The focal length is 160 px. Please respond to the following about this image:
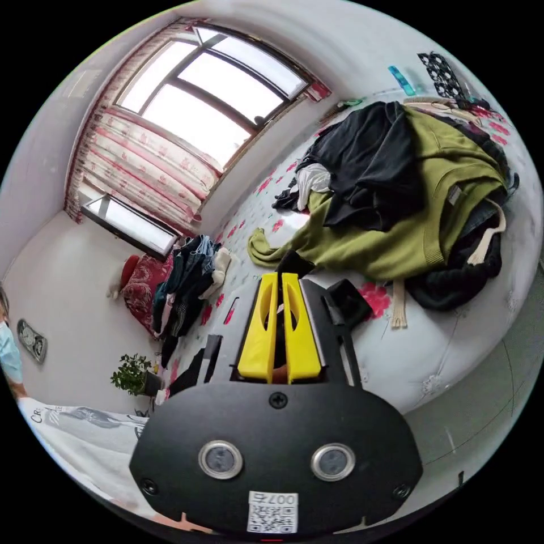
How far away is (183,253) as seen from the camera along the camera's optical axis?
0.73 meters

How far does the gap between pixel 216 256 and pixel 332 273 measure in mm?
722

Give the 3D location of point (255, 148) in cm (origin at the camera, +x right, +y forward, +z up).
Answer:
(-17.8, 128.6, 131.0)

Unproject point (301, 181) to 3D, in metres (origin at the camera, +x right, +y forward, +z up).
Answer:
(0.101, 0.501, 0.343)

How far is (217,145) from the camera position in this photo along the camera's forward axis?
1.33m

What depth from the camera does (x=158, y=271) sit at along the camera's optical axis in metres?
1.45

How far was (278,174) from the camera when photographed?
111.0 centimetres

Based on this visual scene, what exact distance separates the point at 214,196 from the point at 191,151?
579mm

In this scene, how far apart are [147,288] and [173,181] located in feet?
3.87

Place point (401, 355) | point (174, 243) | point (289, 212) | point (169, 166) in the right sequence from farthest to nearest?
point (174, 243) > point (169, 166) > point (289, 212) > point (401, 355)

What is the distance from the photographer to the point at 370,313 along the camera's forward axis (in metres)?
0.23

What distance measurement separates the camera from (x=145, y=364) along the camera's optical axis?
871 millimetres

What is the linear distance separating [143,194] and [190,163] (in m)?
0.64

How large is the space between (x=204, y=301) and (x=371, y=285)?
93.1 cm

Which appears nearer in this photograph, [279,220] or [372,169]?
[372,169]

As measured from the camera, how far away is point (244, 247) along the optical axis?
842 millimetres

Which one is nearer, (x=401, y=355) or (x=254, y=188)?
(x=401, y=355)

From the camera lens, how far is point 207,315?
0.80 meters

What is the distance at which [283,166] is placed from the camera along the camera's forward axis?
3.794 ft

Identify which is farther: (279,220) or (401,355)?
(279,220)

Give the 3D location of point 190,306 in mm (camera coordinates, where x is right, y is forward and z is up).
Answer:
(-506, 885, -174)

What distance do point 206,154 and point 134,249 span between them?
132.8cm

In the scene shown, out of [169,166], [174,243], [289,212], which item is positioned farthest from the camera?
[174,243]
